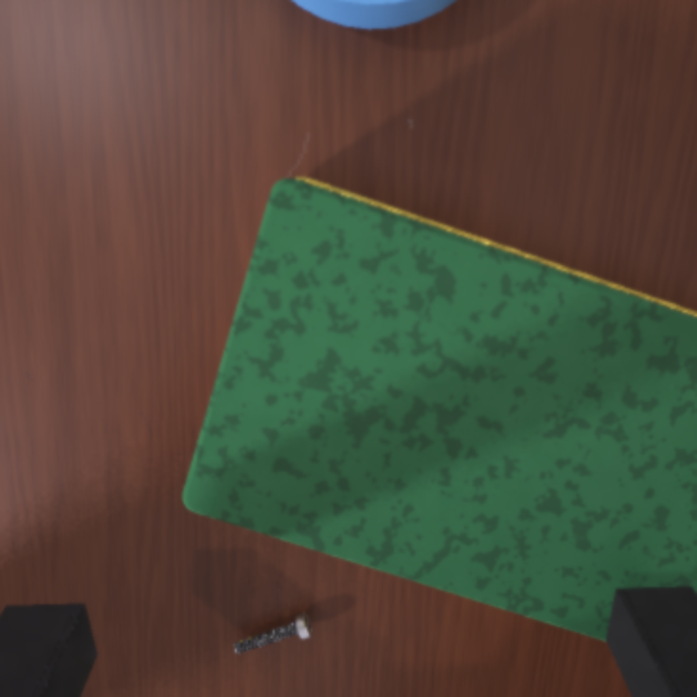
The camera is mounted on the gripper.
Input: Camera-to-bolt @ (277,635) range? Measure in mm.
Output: approx. 159 millimeters
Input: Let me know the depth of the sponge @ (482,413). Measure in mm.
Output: approx. 119 millimeters
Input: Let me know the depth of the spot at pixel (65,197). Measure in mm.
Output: approx. 138 millimeters
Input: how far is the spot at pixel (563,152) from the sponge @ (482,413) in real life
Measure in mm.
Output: approx. 57 millimeters
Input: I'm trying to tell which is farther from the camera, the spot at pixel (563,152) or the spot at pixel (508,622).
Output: the spot at pixel (508,622)
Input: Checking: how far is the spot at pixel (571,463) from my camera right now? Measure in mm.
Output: approx. 121 millimeters
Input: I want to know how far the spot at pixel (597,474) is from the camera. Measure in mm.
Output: approx. 121 millimeters
